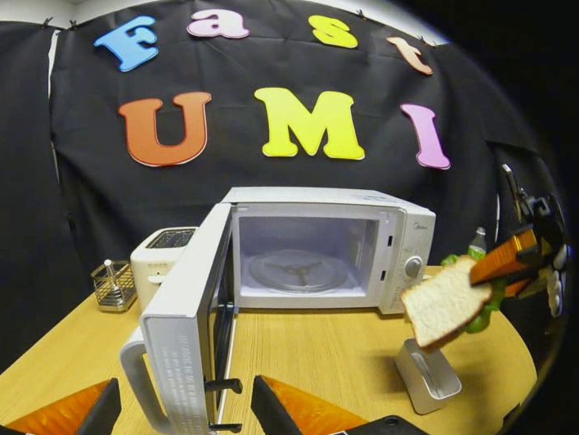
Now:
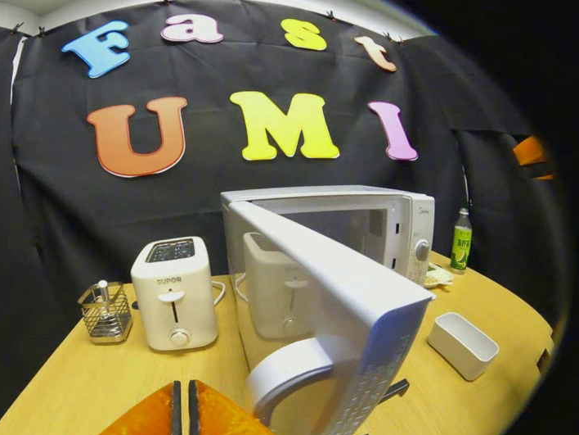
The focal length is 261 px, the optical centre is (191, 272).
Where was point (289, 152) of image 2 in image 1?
[311, 151]
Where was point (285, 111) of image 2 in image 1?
[310, 109]
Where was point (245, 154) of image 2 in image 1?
[265, 150]
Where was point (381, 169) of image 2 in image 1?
[409, 176]
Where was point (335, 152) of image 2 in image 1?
[360, 154]
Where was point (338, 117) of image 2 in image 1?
[367, 118]
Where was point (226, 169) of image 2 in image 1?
[247, 163]
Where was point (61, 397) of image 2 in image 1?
[63, 350]
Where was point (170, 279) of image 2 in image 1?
[158, 264]
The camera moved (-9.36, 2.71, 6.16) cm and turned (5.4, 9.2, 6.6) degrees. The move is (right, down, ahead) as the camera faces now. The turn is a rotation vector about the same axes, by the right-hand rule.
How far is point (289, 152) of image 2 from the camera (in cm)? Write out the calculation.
Match in image 1: (311, 151)
Lens distortion: too large to triangulate
Depth by eye ≈ 68.1 cm
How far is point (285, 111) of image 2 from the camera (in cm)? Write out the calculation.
Match in image 1: (310, 109)
Lens distortion: too large to triangulate
Depth by eye ≈ 63.1 cm
